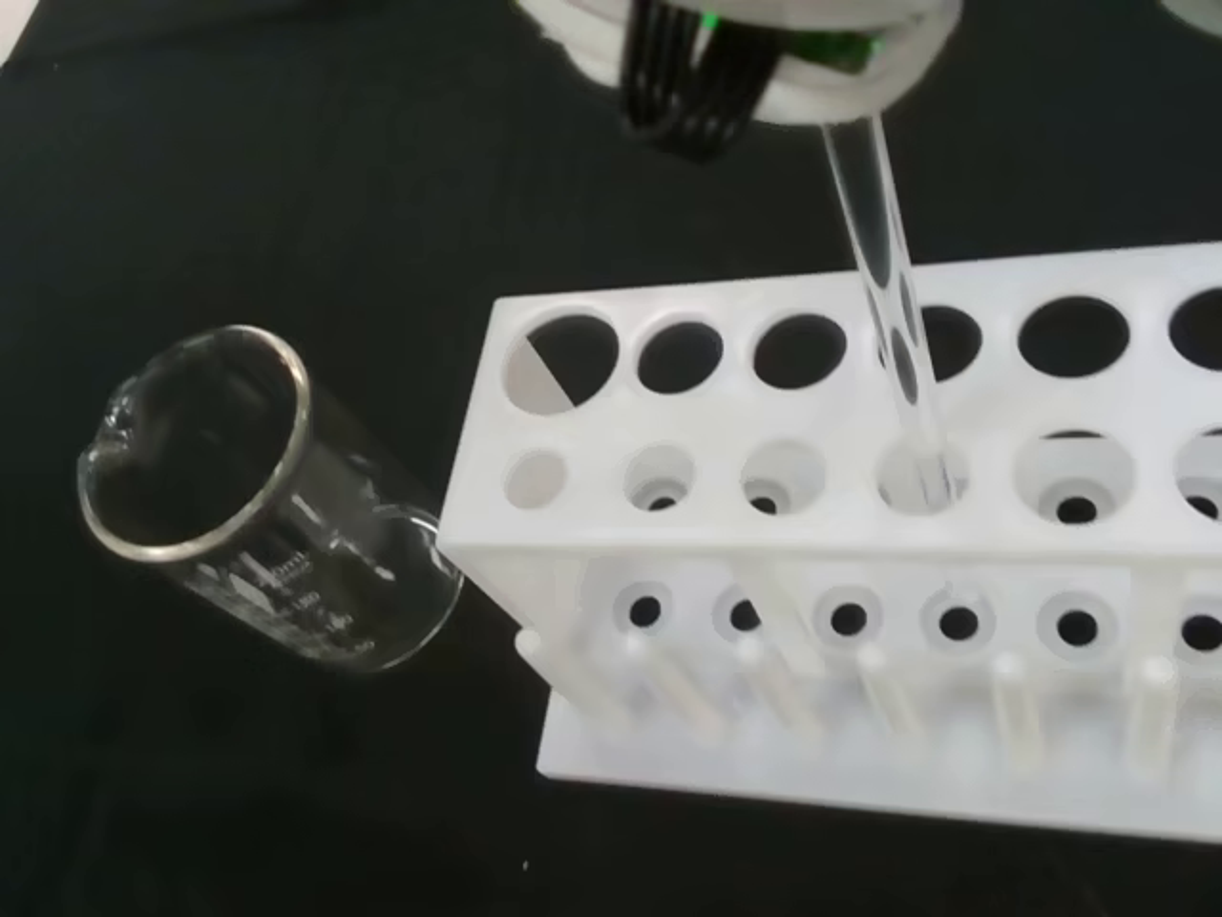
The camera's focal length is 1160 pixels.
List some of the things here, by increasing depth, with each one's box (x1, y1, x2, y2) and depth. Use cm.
1. white test tube rack: [441, 245, 1222, 841]; 25.1 cm
2. glass beaker: [76, 327, 462, 671]; 34.5 cm

